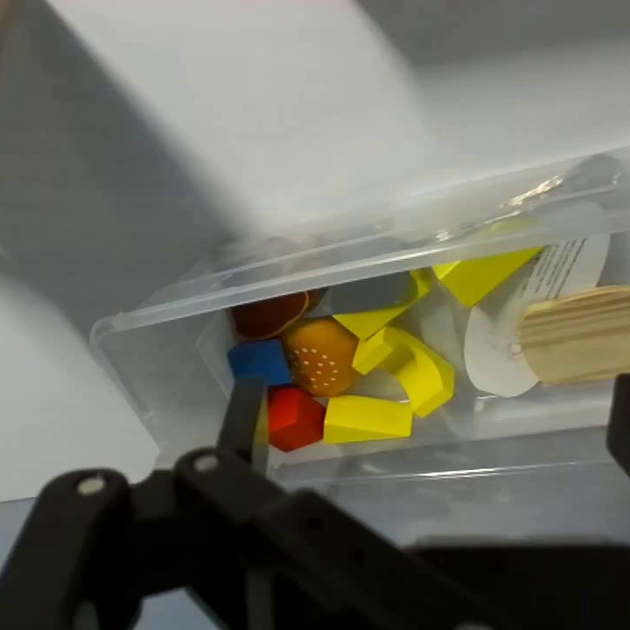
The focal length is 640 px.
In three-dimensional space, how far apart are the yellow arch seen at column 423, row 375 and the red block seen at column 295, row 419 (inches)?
distance from the yellow arch seen at column 423, row 375 to the red block seen at column 295, row 419 is roughly 3.4 inches

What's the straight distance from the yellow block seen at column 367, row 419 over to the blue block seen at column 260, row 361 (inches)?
The direct distance between the yellow block seen at column 367, row 419 and the blue block seen at column 260, row 361 works out to 3.2 inches.

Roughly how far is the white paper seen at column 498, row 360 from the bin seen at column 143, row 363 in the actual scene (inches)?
The distance separating the white paper seen at column 498, row 360 and the bin seen at column 143, row 363 is roughly 8.7 inches.

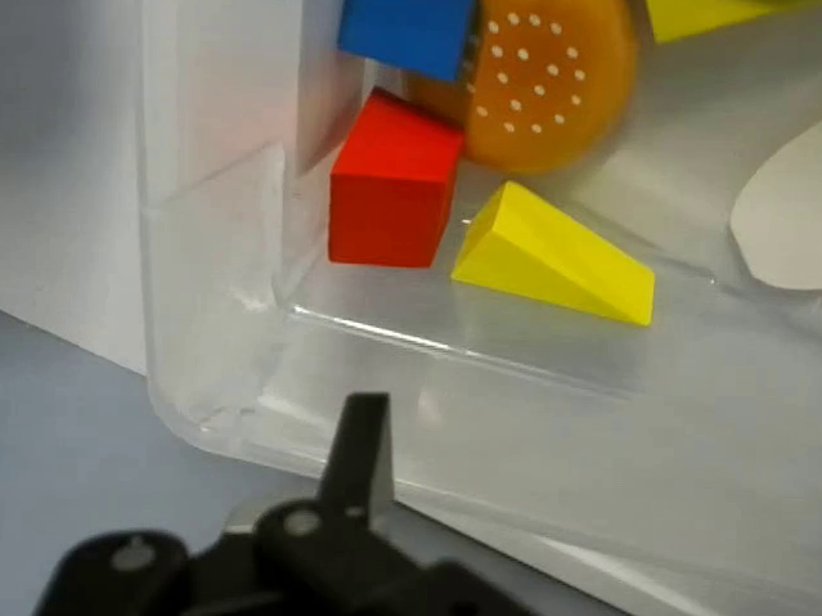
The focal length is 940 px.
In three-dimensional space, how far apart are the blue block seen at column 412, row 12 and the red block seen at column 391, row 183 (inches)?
distance from the blue block seen at column 412, row 12 to the red block seen at column 391, row 183 is roughly 1.9 inches

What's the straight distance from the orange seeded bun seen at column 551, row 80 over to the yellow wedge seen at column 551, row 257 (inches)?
The direct distance between the orange seeded bun seen at column 551, row 80 and the yellow wedge seen at column 551, row 257 works out to 2.2 inches.

